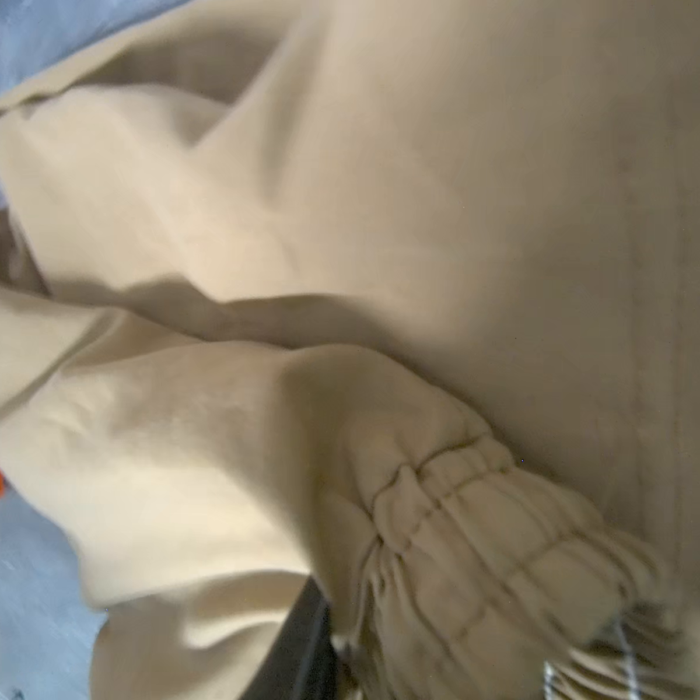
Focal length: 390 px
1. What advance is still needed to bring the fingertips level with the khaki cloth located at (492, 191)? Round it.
Still 1 in.
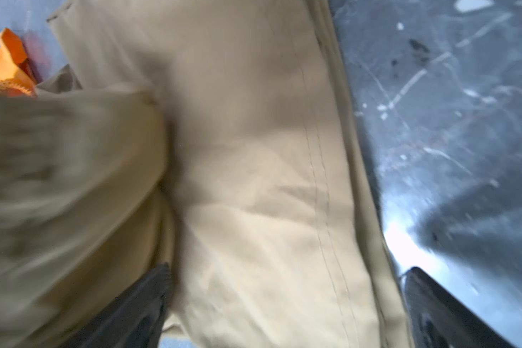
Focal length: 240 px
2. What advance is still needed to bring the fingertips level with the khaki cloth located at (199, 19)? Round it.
Still 3 in.
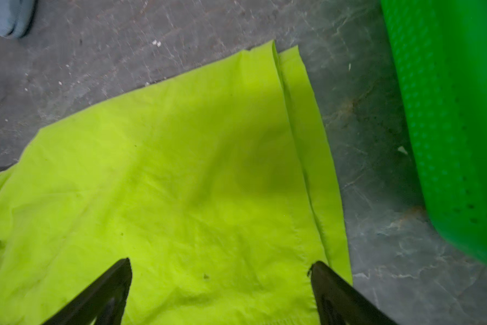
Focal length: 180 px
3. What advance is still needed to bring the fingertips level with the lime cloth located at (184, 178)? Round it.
Still 4 in.
